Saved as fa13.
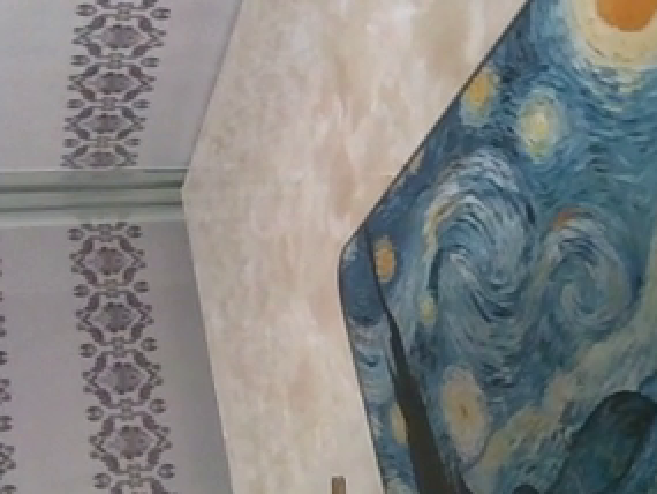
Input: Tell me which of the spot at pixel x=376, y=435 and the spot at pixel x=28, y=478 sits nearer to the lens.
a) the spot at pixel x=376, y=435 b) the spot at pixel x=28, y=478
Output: a
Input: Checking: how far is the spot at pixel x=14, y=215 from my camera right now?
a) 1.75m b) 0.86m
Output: b
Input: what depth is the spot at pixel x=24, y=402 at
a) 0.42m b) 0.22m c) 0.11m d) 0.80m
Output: d
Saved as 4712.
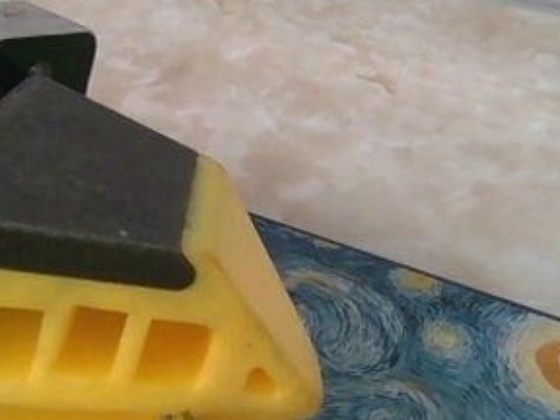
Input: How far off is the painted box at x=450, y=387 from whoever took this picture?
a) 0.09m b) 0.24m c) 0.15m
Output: b
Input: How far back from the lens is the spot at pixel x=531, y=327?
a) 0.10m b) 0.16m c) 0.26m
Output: c
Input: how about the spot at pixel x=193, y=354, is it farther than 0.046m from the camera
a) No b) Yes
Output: b
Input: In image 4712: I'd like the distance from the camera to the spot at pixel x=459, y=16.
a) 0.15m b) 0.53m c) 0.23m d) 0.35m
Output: b
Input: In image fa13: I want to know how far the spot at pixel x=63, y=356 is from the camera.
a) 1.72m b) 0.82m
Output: b
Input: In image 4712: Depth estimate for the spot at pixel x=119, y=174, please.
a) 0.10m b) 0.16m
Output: a
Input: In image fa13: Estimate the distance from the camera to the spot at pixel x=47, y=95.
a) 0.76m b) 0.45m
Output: a
